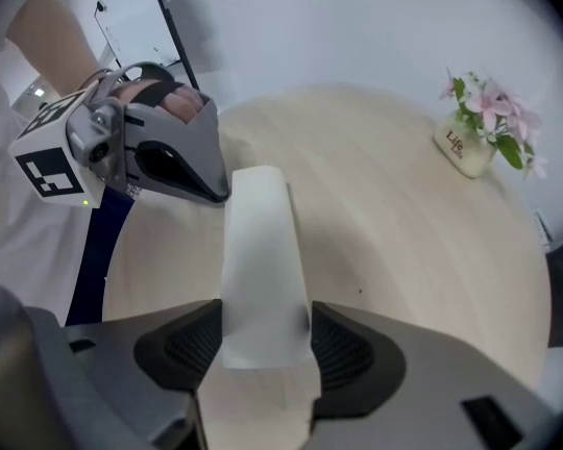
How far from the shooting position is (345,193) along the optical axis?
6.83 inches

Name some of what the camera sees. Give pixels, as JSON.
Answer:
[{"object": "glasses case", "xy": [261, 249]}]

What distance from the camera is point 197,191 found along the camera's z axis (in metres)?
0.135

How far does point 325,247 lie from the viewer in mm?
147

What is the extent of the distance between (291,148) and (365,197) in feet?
0.390

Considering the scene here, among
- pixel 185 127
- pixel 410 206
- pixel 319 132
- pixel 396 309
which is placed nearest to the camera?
pixel 185 127

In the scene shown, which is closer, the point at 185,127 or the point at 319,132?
the point at 185,127

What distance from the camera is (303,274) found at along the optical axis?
13.7 cm

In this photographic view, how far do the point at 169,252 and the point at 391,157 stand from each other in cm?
32.0

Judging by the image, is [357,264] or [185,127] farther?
[357,264]

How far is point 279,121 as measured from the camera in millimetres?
246

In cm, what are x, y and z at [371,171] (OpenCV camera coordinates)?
(11.9, -6.9, 18.8)

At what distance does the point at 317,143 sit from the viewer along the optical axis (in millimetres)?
215

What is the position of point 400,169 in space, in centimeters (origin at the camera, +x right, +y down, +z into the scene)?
(17.0, -7.8, 19.1)

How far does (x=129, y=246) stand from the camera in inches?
6.08

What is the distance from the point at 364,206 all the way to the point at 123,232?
32.2 cm

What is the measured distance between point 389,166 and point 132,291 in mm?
365

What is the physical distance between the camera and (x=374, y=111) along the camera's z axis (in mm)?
263
